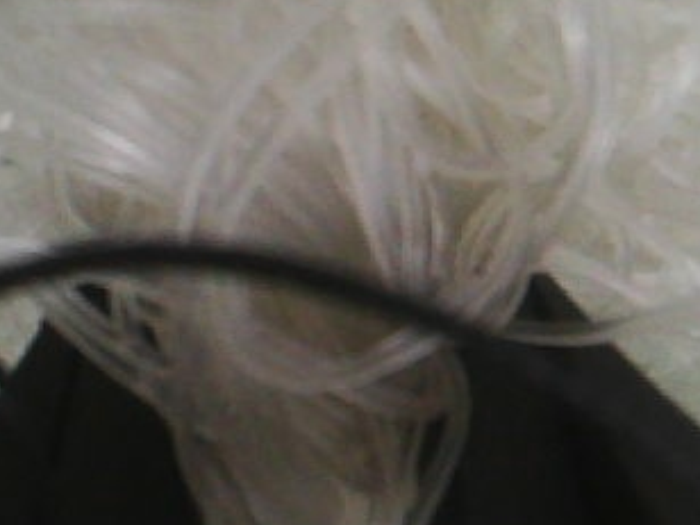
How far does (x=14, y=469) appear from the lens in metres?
0.084

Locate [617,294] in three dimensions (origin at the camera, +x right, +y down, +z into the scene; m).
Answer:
(0.030, 0.003, 0.130)

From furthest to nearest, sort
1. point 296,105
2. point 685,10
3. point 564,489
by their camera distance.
point 685,10, point 296,105, point 564,489

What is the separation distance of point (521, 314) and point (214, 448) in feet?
0.103

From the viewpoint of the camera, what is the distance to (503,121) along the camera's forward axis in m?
0.119

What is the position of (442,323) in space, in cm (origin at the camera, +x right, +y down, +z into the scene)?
(0.8, 0.5, 10.4)

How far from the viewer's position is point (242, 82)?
11.3 centimetres

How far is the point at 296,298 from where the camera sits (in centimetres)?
10.4

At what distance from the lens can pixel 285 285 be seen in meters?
0.104

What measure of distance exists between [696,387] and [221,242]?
6.3 cm

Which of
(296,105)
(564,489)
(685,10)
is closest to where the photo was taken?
(564,489)

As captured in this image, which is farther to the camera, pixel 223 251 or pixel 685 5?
pixel 685 5

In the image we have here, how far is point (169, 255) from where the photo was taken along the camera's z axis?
0.339ft

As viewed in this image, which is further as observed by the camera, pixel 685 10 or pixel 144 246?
pixel 685 10

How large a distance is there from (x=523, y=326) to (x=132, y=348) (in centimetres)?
3.6

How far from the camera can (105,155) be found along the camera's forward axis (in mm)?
116

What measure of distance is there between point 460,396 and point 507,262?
23mm

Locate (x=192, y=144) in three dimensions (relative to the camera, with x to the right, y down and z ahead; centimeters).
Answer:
(-1.6, -1.2, 11.3)

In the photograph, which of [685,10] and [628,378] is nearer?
[628,378]

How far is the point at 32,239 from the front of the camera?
12.3 cm

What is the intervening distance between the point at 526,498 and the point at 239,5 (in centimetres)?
5.8

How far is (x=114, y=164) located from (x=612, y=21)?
0.058 m

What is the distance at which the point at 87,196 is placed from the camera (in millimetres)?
118
